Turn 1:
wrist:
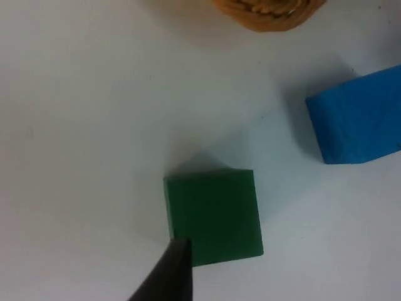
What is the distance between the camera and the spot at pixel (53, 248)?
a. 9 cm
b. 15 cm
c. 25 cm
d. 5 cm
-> c.
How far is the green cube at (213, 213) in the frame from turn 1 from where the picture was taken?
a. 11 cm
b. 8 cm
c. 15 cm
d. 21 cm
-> d.
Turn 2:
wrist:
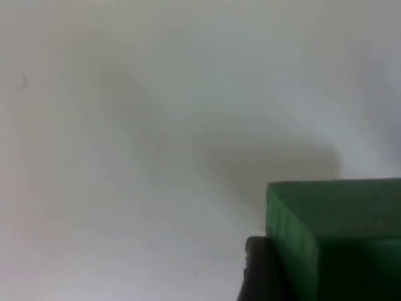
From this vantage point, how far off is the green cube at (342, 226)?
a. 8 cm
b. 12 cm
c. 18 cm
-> a.
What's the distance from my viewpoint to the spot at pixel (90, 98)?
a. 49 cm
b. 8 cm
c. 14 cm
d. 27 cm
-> c.
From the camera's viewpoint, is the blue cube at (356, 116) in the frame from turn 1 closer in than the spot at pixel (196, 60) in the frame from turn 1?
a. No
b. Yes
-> b.
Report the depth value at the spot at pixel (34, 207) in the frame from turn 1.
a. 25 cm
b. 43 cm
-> a.
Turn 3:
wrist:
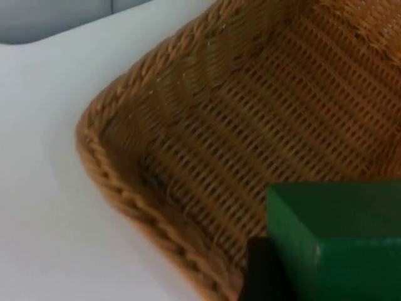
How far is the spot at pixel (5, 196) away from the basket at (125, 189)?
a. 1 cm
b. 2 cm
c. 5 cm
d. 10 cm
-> d.
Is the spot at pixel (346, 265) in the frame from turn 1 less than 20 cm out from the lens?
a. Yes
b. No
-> b.
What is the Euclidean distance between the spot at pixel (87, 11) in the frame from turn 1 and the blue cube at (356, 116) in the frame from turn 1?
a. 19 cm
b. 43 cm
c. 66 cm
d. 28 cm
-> a.
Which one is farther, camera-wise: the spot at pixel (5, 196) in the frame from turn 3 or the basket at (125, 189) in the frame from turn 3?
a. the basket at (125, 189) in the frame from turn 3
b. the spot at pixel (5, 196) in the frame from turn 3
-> b.
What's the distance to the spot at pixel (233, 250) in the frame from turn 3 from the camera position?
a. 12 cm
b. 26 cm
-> b.
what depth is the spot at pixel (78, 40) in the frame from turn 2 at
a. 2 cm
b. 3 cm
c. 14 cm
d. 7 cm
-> c.
